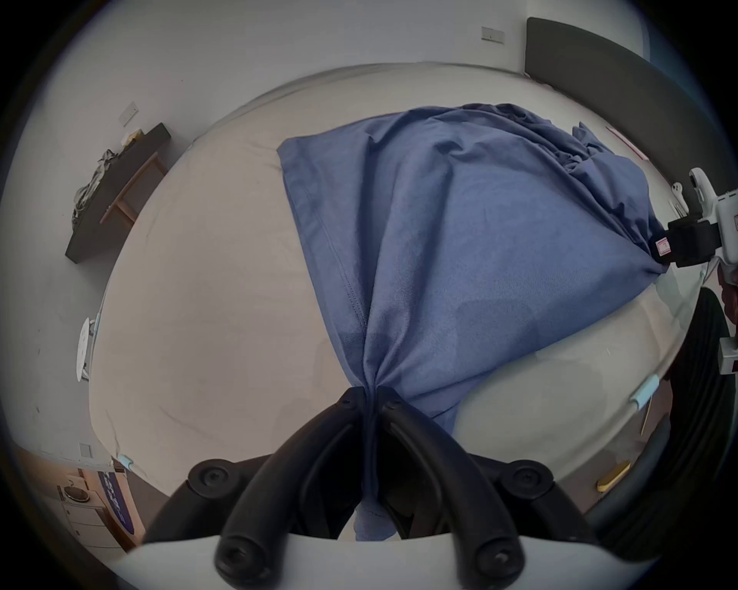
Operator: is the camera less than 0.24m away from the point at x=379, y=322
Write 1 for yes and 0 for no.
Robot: 1
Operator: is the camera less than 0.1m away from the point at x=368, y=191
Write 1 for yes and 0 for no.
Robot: 0
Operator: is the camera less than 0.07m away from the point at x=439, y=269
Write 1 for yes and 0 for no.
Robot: 0
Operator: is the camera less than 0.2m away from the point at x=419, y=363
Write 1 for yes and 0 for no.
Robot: 1
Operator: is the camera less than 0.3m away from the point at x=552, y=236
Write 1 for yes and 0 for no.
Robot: 1
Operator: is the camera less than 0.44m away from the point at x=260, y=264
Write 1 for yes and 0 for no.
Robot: 1
